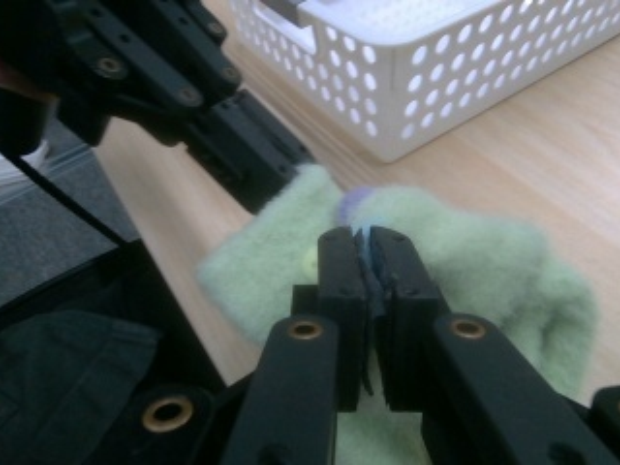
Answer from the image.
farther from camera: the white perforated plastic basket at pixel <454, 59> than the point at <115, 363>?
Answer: no
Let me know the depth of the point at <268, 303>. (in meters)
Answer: 0.117 m
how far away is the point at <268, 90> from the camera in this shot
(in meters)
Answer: 0.312 m
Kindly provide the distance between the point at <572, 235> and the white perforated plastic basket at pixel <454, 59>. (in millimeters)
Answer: 110 mm
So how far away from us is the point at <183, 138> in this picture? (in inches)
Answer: 5.6 in
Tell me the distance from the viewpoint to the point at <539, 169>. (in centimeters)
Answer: 24.1 cm
